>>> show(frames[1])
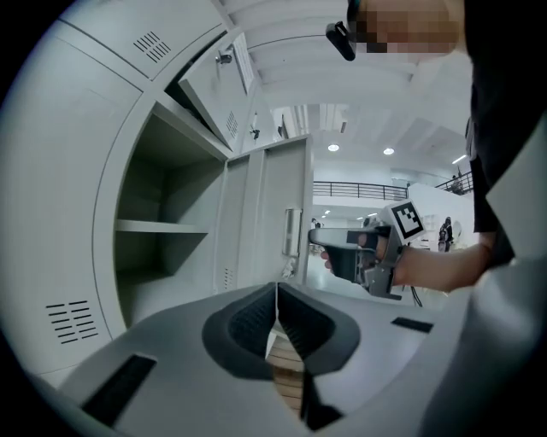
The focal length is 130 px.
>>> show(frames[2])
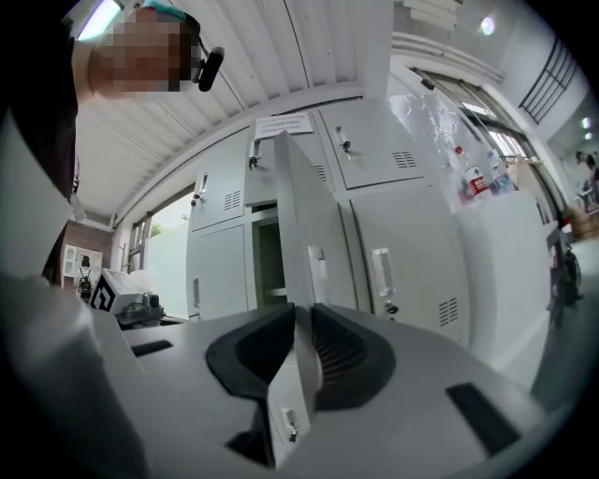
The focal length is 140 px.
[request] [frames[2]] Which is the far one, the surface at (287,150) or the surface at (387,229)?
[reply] surface at (387,229)
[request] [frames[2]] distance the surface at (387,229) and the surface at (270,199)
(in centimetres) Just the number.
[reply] 31.5
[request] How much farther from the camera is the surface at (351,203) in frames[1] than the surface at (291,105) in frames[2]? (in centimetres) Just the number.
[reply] 375.3
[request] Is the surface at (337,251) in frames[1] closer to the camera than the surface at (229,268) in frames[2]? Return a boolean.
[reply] True
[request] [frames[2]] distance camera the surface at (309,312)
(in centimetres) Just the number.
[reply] 10.5
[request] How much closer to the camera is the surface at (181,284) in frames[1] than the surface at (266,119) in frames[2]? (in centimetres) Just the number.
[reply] 8.2
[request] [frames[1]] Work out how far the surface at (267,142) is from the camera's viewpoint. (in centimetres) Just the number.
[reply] 63.8
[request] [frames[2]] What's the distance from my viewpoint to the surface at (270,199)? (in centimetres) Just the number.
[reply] 37.6
